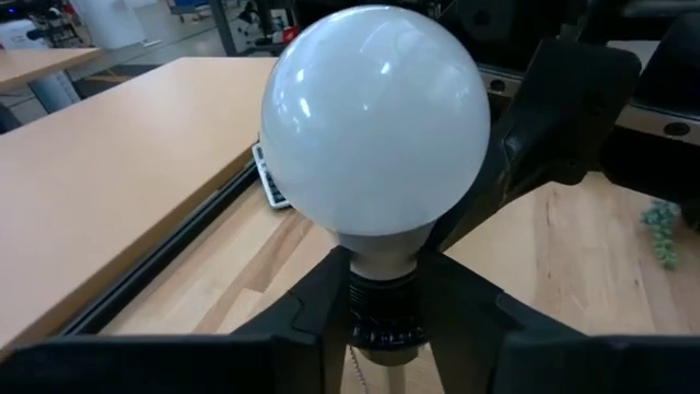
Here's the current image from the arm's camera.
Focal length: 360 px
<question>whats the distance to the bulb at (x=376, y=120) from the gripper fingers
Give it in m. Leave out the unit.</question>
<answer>0.051</answer>
